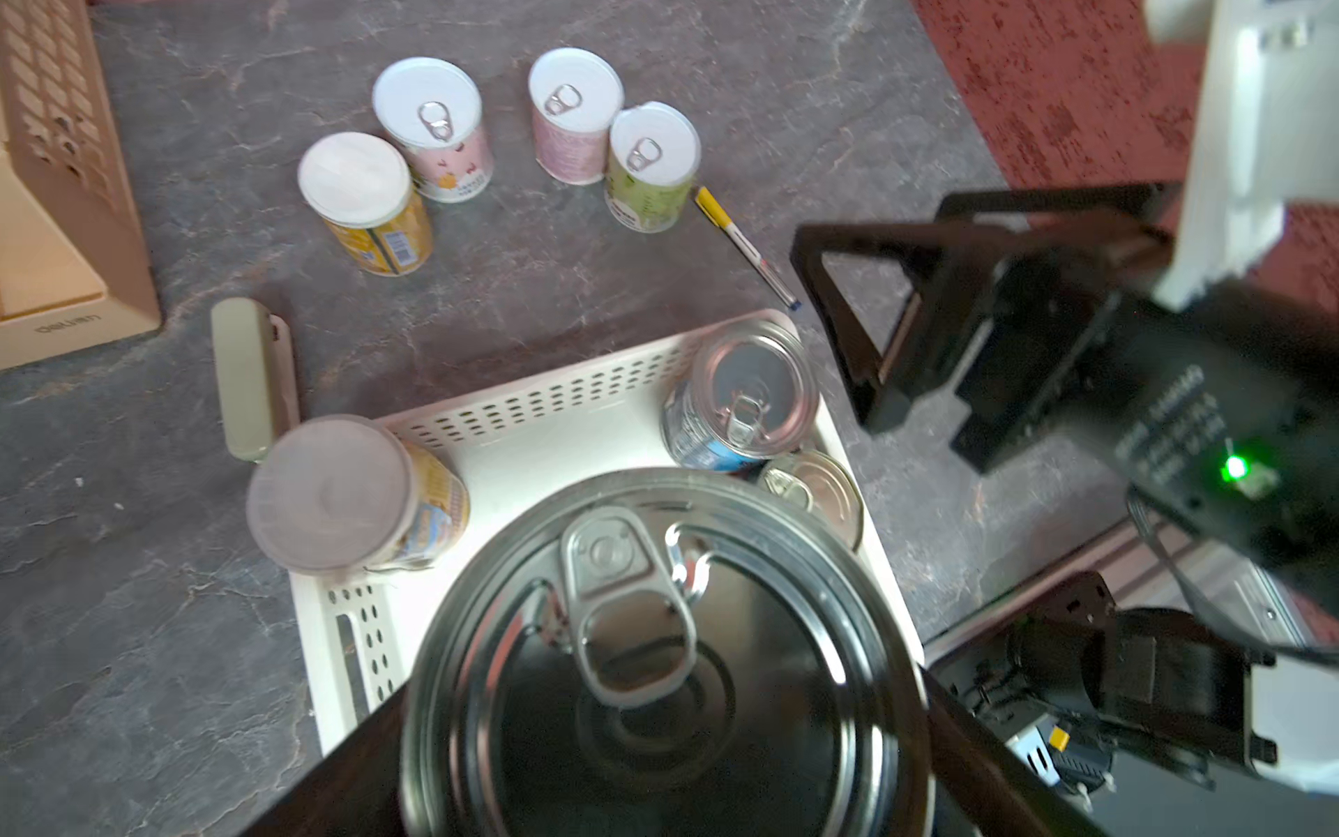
required jaw opening for the yellow can near <356, 181>	6.3 centimetres
required jaw opening for the green can near <653, 134>	7.2 centimetres
distance from camera to the blue-labelled can near <736, 413>	29.4 centimetres
the pen camera distance	44.6 centimetres
